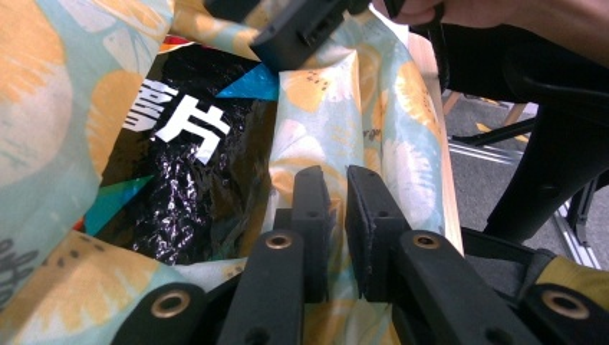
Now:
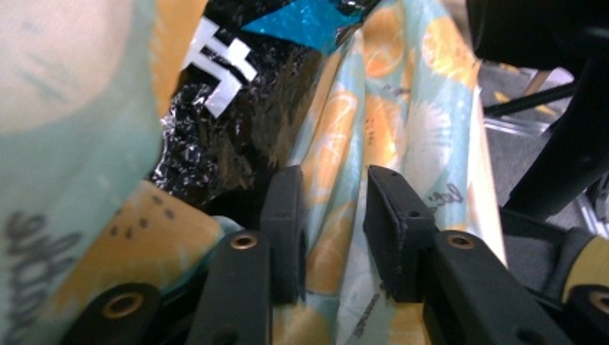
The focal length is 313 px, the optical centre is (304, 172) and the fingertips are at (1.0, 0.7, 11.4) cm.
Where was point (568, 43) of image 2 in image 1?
[515, 90]
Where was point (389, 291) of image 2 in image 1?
[362, 290]
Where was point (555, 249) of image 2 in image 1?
[523, 269]
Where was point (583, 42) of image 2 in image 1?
[528, 90]
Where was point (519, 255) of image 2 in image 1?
[490, 274]
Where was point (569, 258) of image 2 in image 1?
[533, 276]
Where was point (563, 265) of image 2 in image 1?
[527, 282]
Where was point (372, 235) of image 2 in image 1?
[351, 239]
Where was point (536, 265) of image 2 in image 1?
[506, 283]
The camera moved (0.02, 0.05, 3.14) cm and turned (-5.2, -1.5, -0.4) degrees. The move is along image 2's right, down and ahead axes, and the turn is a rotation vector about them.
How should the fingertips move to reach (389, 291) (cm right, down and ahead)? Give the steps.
In image 1: (362, 290)
Lens distortion: small
With the camera's turn undone = (362, 290) rotated by (5.2, 1.5, 0.4) degrees = (368, 259)
Shift in y = 259 - 291 = -32 px
Pixels from centre = 259 - 172 = 87 px
Depth = (focal length * move down - pixels from centre * move ahead) / shift = (313 * 0.05 - 87 * 3.14) / (-32) = (15.65 - 273.18) / (-32) = -257.53 / (-32) = 8.0 cm
Right of the camera = (x - centre x) * depth / focal length = (389 - 304) * 8.0 / 313 = 2.2 cm
Down from the camera = (y - centre y) * depth / focal length = (291 - 172) * 8.0 / 313 = 3.0 cm
Offset = (right, down, depth) - fingertips = (2.2, 3.0, 8.0) - (1.0, 0.7, 11.4) = (1.2, 2.3, -3.4) cm
Would closing now pinch that exact spot? maybe
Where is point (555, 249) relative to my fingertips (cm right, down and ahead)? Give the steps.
In image 1: (523, 269)
Lens distortion: small
With the camera's turn undone = (523, 269) rotated by (5.2, 1.5, 0.4) degrees = (529, 242)
Shift in x = 529 - 555 = -26 px
Pixels from centre = 529 - 304 = 225 px
Depth = (focal length * move right - pixels from centre * move ahead) / shift = (313 * 0.02 - 225 * 3.14) / (-26) = (6.26 - 706.5) / (-26) = -700.24 / (-26) = 26.9 cm
Right of the camera ≈ 21.8 cm
Down from the camera ≈ 6.7 cm
Offset = (right, down, depth) - fingertips = (21.8, 6.7, 26.9) - (1.0, 0.7, 11.4) = (20.8, 6.0, 15.5) cm
Would closing now pinch that exact spot? no
